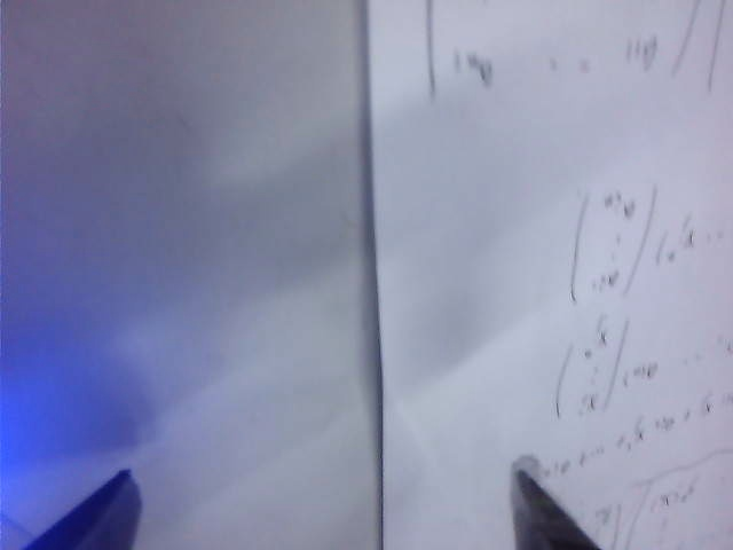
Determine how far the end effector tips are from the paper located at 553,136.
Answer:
8.4 centimetres
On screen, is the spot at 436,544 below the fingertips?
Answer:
yes
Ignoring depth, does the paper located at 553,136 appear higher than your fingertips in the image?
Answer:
yes
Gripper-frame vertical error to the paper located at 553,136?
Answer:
up by 4.8 centimetres
